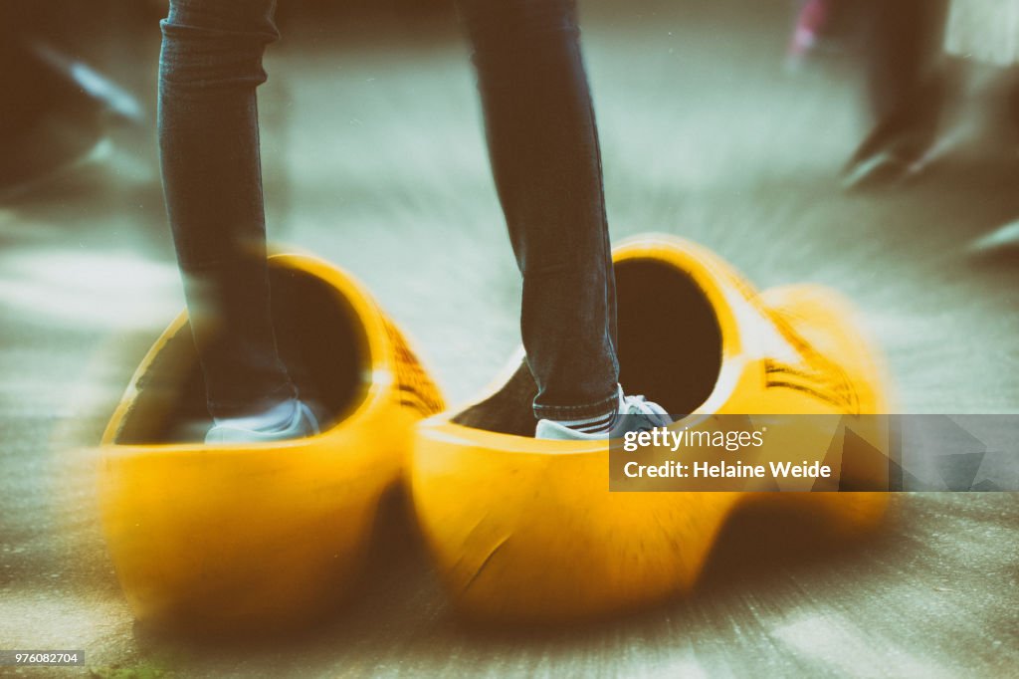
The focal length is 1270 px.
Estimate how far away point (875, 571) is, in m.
1.959
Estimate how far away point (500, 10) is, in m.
1.817
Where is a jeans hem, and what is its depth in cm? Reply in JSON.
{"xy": [577, 410], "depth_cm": 186.2}
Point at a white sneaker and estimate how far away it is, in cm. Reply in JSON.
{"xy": [623, 424], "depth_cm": 189.0}
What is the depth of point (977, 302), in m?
2.601
